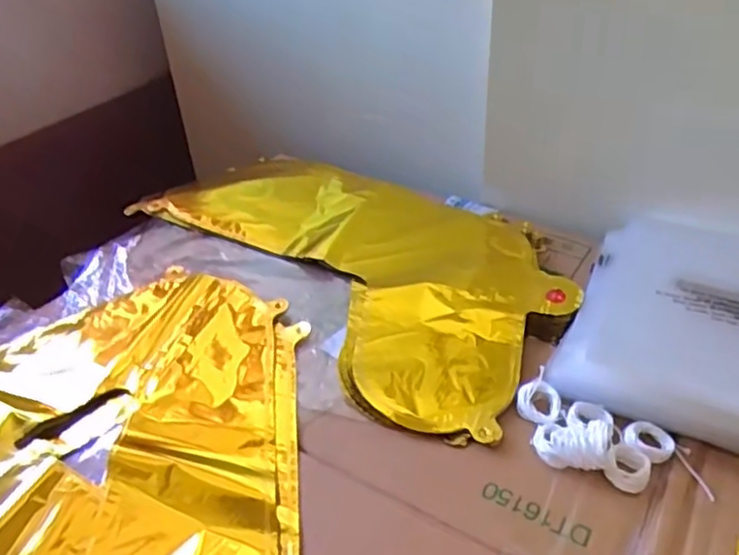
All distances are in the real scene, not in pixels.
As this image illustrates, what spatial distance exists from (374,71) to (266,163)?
0.283m

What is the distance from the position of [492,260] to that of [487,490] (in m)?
0.218

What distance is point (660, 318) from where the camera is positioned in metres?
0.484

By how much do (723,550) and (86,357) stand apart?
0.473 m

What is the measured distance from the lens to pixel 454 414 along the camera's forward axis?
44.3 cm

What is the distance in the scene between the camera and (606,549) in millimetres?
372

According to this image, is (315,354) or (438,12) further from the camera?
(438,12)

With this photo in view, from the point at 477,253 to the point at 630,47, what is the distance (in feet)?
1.056

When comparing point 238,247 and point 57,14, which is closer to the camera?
point 238,247

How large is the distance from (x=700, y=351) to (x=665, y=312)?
0.039m

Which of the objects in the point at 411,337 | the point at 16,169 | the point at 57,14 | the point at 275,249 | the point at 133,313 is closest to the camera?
the point at 411,337

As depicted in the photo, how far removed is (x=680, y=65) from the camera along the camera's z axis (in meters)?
0.710

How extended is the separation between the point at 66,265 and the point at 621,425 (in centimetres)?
47.5

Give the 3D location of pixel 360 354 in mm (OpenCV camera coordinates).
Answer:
(-6, 55, 487)

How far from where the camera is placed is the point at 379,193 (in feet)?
2.183

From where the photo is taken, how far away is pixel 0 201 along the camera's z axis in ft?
2.887

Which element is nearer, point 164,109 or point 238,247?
point 238,247

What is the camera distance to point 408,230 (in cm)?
62.2

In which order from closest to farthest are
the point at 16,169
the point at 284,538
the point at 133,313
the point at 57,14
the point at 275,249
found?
the point at 284,538 < the point at 133,313 < the point at 275,249 < the point at 16,169 < the point at 57,14

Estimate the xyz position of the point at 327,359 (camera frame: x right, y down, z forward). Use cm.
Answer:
(-3.0, 6.0, 49.3)

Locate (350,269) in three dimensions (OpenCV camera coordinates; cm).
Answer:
(-1.7, -0.7, 58.0)

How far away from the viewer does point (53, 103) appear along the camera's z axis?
116.5 centimetres

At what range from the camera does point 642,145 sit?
2.427 feet
